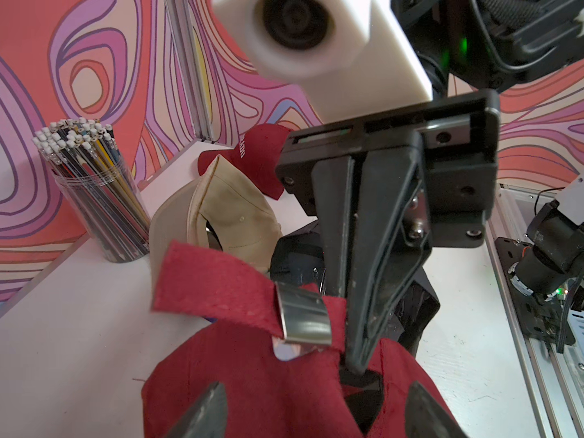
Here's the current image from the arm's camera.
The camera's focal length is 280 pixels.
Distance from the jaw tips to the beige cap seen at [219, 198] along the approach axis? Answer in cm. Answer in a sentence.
The forward distance from the fingertips along the approach axis to the beige cap seen at [219, 198] is 36.1 cm.
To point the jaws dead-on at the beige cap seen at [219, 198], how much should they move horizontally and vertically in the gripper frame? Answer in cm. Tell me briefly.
Move 14.9 cm to the left and 5.4 cm down.
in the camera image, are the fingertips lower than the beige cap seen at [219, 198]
Yes.
